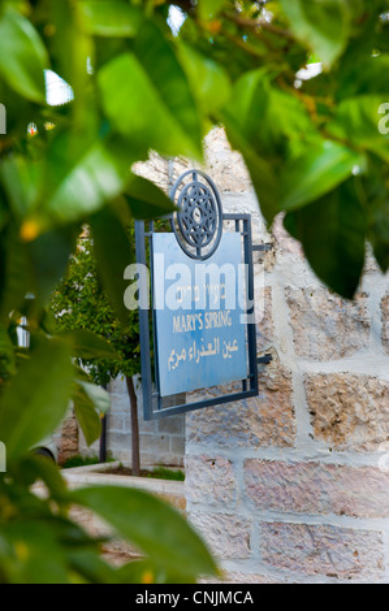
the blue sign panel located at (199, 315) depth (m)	3.40
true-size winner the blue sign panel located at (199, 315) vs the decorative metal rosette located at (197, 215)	blue sign panel
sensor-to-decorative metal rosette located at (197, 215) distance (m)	3.50
